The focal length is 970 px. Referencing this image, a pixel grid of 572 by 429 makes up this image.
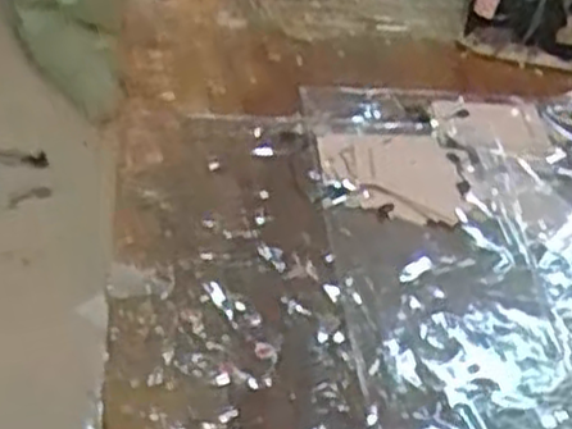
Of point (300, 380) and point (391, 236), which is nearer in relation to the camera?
point (300, 380)

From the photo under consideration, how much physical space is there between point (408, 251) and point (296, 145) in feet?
0.40

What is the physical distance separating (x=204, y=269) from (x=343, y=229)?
0.10 metres

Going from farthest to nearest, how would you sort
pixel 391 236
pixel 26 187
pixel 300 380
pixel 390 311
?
pixel 26 187 > pixel 391 236 > pixel 390 311 > pixel 300 380

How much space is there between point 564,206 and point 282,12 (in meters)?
0.33

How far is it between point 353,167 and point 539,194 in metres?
0.12

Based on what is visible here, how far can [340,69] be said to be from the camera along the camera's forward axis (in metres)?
0.80

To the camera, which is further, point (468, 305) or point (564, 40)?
point (564, 40)

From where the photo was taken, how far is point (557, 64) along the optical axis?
80.0cm

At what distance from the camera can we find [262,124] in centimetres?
66.8

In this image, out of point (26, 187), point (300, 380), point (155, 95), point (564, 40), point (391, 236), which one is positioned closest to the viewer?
point (300, 380)

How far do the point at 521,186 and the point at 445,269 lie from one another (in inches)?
4.48

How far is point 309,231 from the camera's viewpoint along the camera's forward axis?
0.56m

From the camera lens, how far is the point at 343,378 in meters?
0.48

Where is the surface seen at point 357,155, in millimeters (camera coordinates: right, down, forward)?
(48, -40, 653)

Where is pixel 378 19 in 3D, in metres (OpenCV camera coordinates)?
(0.080, -0.167, 0.833)

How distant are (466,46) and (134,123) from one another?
316 mm

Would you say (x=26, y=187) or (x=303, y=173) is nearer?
(x=303, y=173)

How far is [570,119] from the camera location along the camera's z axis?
711 mm

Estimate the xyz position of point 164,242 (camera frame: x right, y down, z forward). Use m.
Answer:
(-0.069, 0.016, 0.558)

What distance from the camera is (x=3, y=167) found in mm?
1701

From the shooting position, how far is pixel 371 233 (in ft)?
1.94

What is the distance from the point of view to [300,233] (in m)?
0.56
